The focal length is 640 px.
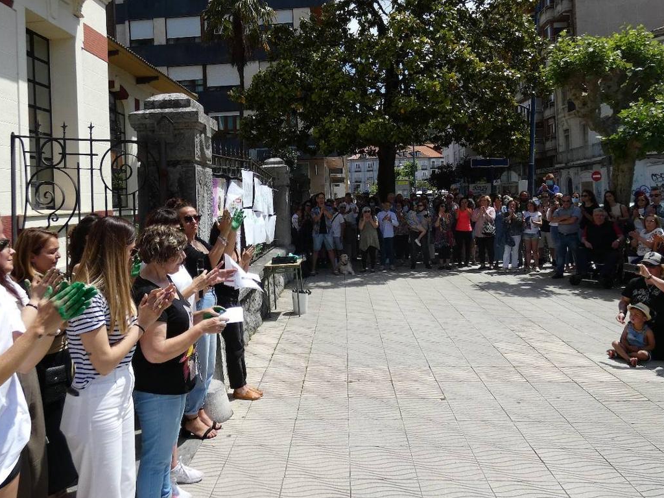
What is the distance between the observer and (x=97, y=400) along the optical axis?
2951 millimetres

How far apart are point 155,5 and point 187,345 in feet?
122

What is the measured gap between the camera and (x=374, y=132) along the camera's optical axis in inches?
603

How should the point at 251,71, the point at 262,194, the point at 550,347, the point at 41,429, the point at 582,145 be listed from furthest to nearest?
the point at 582,145 → the point at 251,71 → the point at 262,194 → the point at 550,347 → the point at 41,429

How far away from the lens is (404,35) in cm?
1566

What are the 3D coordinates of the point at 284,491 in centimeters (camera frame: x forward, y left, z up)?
(417, 31, -158)

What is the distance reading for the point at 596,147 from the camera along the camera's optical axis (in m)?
41.2

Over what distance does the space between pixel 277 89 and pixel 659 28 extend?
2661 centimetres

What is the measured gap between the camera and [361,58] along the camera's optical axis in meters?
15.9

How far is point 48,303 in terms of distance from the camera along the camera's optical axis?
2253mm

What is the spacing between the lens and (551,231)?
14.3 m

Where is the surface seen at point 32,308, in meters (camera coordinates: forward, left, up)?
(2.39, 1.14, -0.23)

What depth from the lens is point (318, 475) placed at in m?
4.43

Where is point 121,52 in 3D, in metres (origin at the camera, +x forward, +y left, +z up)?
(13.62, 4.52, 4.23)

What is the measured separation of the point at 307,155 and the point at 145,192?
30.8 m

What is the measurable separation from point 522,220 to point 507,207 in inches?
25.1

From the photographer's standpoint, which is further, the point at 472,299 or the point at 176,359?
the point at 472,299

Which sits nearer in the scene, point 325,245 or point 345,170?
point 325,245

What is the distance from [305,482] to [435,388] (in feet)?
8.06

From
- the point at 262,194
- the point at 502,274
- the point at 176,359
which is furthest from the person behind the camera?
the point at 502,274

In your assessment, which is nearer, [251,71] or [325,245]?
[325,245]

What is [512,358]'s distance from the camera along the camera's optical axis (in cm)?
755

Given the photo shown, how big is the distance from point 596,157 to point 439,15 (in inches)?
1126
